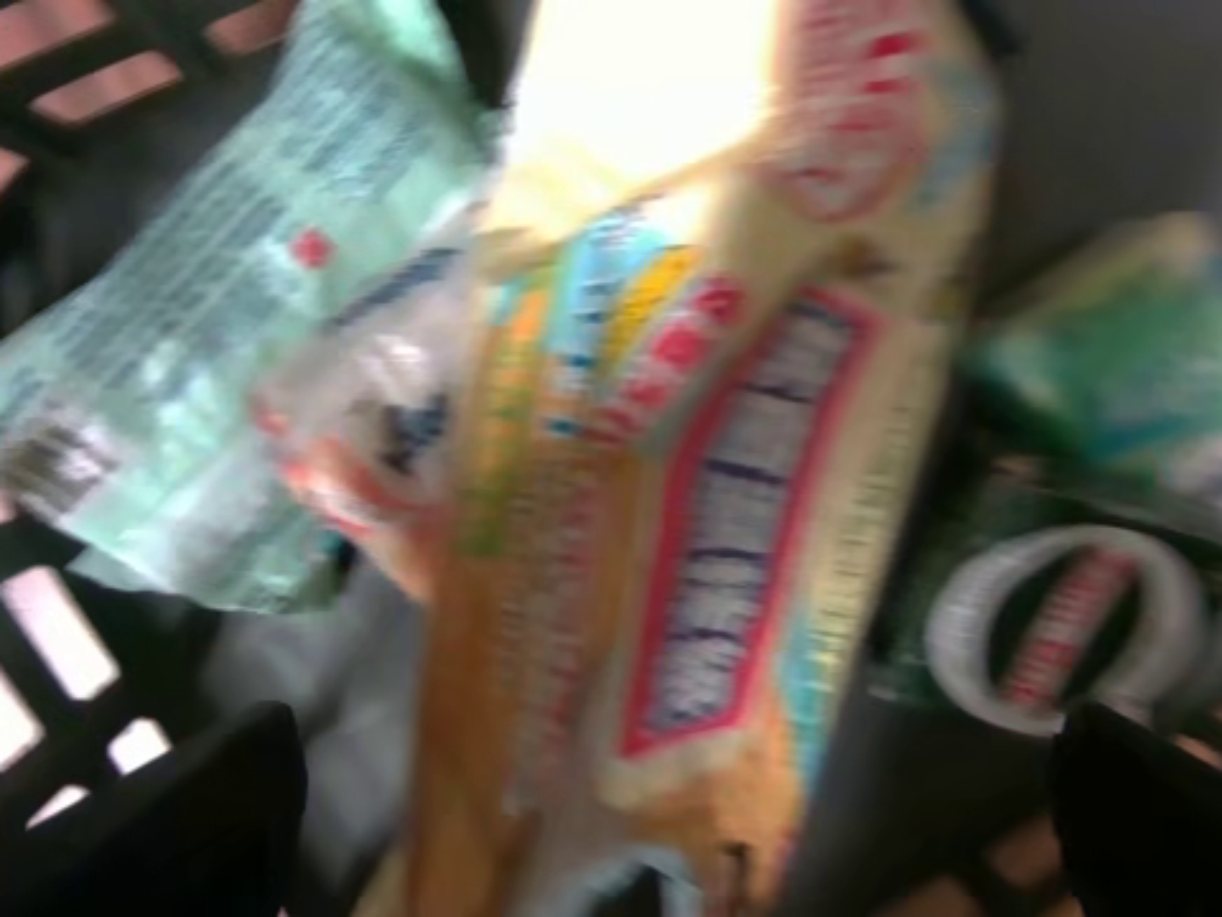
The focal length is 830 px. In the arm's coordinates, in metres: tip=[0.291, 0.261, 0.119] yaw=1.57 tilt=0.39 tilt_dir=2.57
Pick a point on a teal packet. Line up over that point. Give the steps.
Teal packet: pixel (90, 419)
Going straight down, the gripper lands at: (572, 548)
Offset right in the picture ≈ -0.081 m
Offset up in the picture ≈ 0.034 m
Picture right, in the arm's axes = (cos(yaw), sin(yaw)) = (cos(1.57), sin(1.57)) = (0.001, 1.000)
Picture up, in the arm's axes = (-sin(yaw), cos(yaw)) = (-1.000, 0.001)
Move = offset right × picture right + offset up × picture up = -0.081 × (0.001, 1.000) + 0.034 × (-1.000, 0.001) = (-0.034, -0.081) m
Target = tip + move = (0.291, 0.261) + (-0.034, -0.081) = (0.257, 0.180) m
Length of the move = √((-0.034)² + (-0.081)²) = 0.088 m
Lined up to begin with (within 0.02 m)? 0.088 ≥ 0.02, so no
